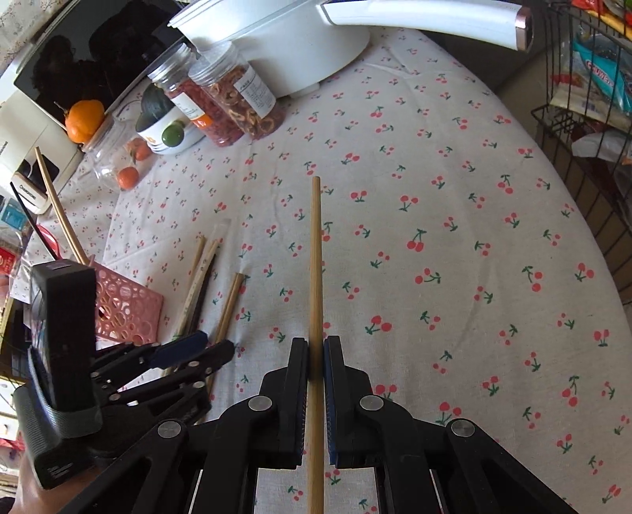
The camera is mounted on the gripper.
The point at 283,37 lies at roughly 0.243 metres from the camera.
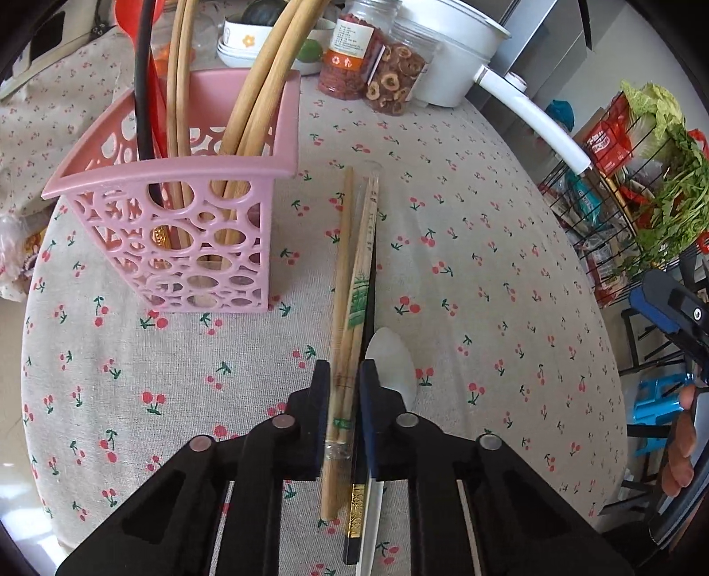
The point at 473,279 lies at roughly 0.196 metres from the camera.
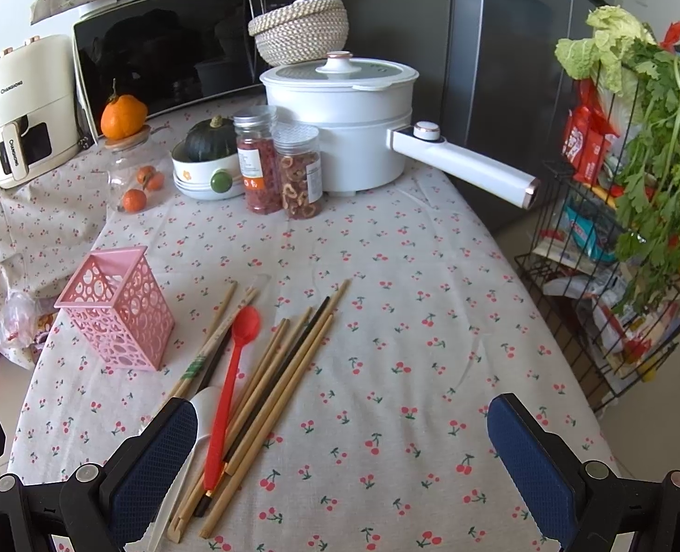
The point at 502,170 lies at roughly 0.366 metres from the camera.
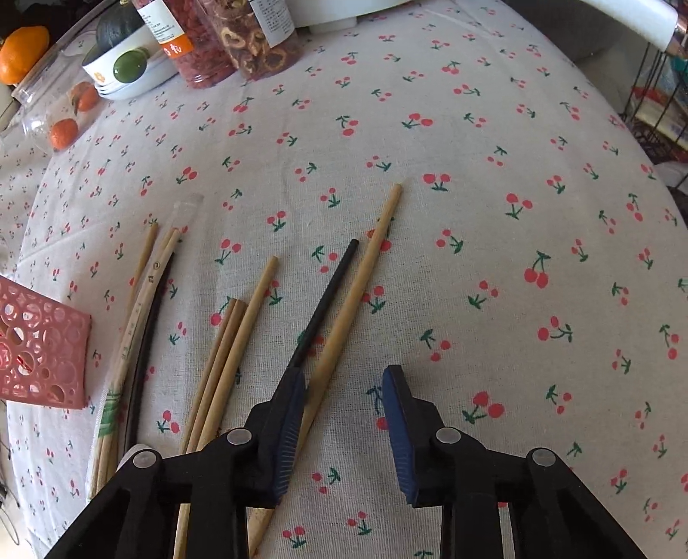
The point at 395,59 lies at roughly 0.185 metres from the camera.
